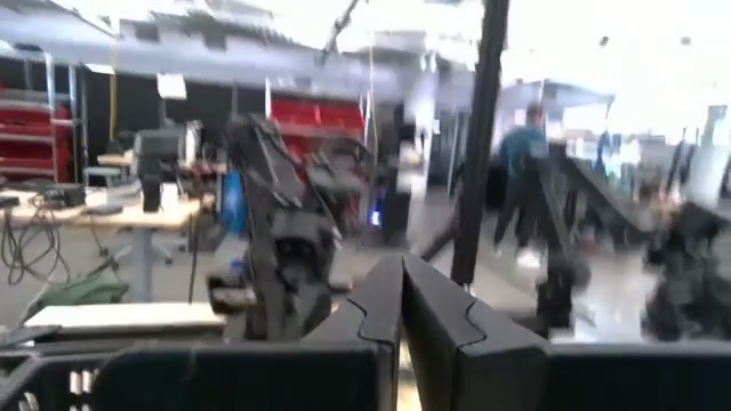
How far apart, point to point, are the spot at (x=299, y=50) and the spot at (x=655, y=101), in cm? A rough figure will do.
397 centimetres
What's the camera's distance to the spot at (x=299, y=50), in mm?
4272 millimetres
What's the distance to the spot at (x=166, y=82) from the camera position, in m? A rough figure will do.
4.11 metres
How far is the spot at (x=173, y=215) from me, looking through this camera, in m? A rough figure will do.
1.68 metres
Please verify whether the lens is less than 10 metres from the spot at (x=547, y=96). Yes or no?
yes
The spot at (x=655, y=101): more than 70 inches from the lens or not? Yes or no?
yes
